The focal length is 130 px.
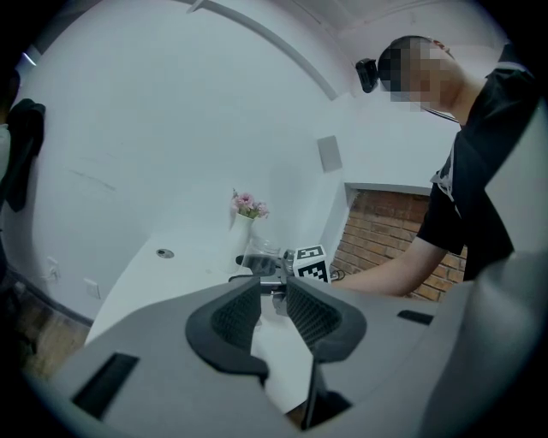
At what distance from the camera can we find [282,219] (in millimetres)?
740

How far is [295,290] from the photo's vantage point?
0.320 ft

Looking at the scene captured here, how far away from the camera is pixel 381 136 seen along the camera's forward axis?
61.0 centimetres

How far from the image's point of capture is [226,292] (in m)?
0.079

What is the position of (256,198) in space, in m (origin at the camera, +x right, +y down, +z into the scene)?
(-0.089, -0.100, 0.632)

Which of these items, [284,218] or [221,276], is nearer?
[221,276]

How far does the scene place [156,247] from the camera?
39.4 cm

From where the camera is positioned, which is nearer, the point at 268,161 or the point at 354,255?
the point at 268,161

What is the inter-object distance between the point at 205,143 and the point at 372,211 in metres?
0.982

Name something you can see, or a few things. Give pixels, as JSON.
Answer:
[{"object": "cup", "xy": [261, 250]}]

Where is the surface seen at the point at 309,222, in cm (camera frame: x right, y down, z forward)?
(23.0, 3.1, 82.6)

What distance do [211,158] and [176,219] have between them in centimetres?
29.6

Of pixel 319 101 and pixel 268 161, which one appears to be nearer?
pixel 268 161

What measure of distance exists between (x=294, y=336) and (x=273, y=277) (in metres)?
0.234

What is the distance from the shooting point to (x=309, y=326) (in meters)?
0.078

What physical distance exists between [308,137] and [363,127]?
0.467m

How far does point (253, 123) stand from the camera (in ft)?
1.777

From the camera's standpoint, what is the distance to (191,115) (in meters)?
0.399
